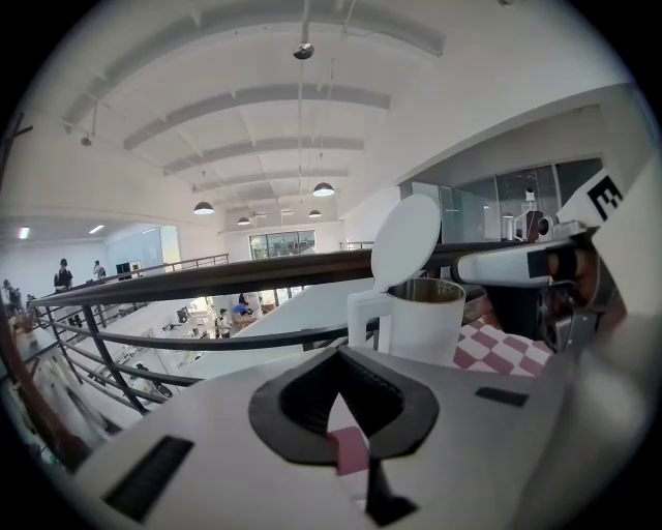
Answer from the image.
point (293,199) camera distance: 5.92 metres
the kettle at (424,317) observed depth: 0.18 metres
more remote of point (278,221) and the railing at (206,278): point (278,221)
the kettle at (424,317) → point (296,299) length: 2.00 metres
